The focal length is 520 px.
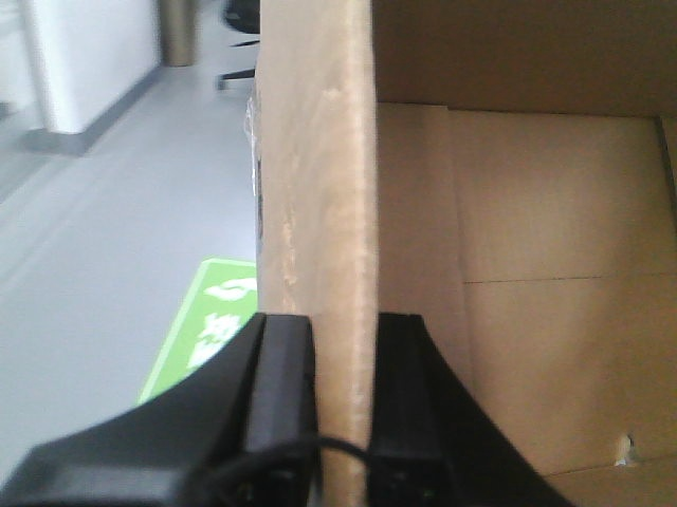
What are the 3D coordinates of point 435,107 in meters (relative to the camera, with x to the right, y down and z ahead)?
(0.078, -0.087, 0.370)

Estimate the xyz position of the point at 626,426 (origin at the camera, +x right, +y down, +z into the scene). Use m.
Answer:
(0.203, 0.132, 0.354)

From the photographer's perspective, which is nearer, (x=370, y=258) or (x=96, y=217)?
(x=370, y=258)

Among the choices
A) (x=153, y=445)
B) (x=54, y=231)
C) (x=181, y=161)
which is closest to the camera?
(x=153, y=445)

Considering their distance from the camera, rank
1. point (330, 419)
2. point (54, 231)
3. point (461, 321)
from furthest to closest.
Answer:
point (54, 231) → point (461, 321) → point (330, 419)

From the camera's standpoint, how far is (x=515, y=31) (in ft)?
0.925

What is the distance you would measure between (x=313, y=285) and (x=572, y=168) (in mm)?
337

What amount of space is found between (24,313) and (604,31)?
1420 mm

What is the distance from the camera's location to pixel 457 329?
34.3cm

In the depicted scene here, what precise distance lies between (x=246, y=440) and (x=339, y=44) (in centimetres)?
7.2

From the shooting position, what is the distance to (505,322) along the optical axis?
35.2cm

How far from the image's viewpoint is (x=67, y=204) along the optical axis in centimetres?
225.7

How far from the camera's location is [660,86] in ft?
1.147

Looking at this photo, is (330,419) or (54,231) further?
(54,231)

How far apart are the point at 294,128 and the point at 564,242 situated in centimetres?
29.7

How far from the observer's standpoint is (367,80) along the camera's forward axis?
3.72 inches

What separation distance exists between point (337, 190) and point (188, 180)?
7.994 ft

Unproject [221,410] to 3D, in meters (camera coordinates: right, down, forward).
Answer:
(-0.015, 0.025, 0.074)

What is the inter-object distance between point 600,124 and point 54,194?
2402 millimetres

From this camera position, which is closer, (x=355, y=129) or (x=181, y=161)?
(x=355, y=129)

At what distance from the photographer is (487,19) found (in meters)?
0.272

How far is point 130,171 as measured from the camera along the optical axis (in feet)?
8.415

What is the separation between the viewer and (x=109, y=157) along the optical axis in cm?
266.0
